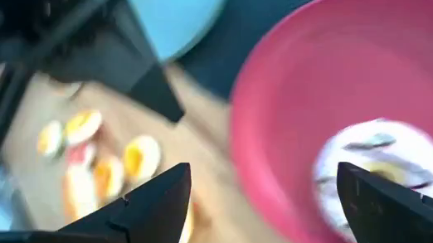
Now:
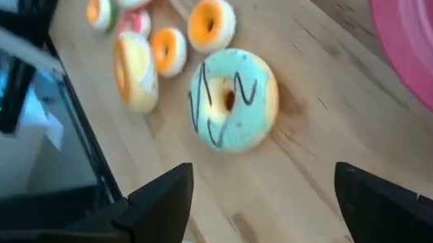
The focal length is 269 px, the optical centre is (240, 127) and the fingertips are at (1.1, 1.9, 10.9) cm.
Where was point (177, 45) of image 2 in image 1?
[116, 171]
